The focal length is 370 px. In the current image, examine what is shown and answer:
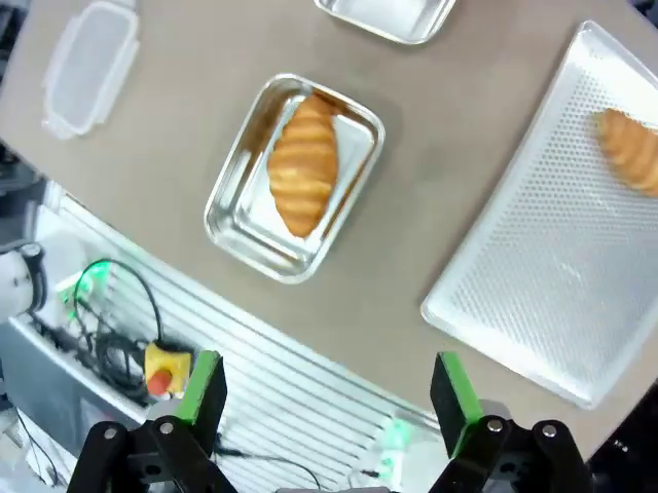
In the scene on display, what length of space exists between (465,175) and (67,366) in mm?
818

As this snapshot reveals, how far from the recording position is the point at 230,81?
0.380m

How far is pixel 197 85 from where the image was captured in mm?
387

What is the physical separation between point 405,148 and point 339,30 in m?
0.148

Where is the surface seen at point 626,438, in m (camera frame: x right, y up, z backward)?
(1.314, -0.816, -1.115)

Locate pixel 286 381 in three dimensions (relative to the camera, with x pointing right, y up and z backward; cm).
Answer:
(-7.6, -22.1, -62.0)

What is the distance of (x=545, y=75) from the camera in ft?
1.068

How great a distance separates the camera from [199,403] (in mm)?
104

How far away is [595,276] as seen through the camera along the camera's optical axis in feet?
1.202

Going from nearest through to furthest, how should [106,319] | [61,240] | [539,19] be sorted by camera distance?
[539,19], [61,240], [106,319]

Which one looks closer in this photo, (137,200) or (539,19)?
(539,19)

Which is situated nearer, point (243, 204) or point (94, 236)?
point (243, 204)

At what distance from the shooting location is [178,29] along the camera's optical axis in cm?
37.2

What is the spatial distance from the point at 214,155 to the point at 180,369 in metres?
0.387

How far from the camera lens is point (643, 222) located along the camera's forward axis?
1.114 feet

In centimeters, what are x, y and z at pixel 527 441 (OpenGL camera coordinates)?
(5.7, -5.4, -8.7)

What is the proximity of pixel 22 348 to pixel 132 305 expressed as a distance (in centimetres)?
38.4

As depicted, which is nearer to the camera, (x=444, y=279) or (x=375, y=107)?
(x=375, y=107)

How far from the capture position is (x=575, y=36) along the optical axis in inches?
11.99

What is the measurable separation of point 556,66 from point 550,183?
0.441 ft

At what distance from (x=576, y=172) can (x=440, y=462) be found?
494 mm

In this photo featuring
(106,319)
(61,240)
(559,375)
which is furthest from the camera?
(106,319)

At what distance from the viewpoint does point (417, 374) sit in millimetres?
430
